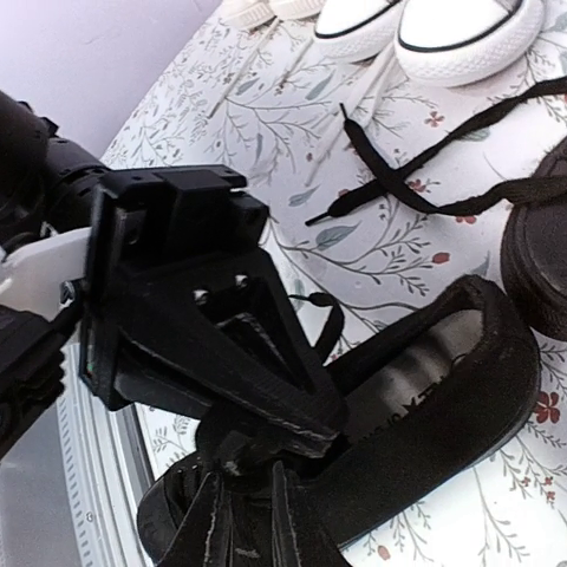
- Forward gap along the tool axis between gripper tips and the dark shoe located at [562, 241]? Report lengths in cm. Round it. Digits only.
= 4
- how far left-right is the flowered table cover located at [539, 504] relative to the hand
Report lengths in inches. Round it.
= right 5
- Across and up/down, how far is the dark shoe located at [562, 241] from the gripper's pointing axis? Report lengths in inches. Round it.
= right 4 / up 2
